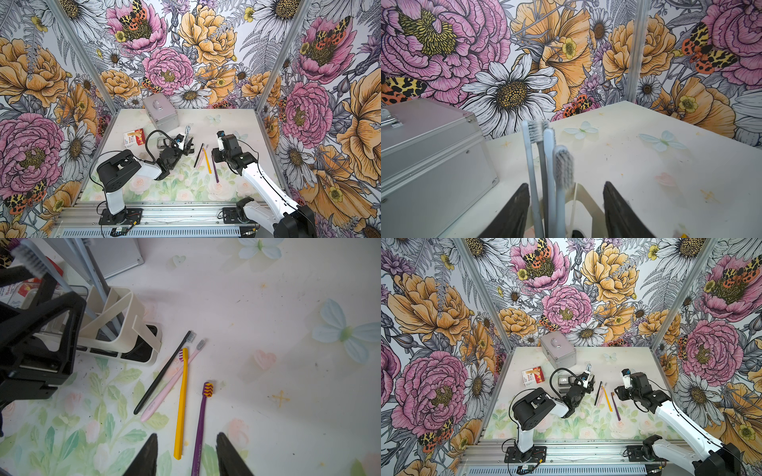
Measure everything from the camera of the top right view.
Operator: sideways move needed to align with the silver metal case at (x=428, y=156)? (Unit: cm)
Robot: 19.7 cm to the left
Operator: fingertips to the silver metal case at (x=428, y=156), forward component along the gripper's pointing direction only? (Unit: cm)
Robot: 8.1 cm
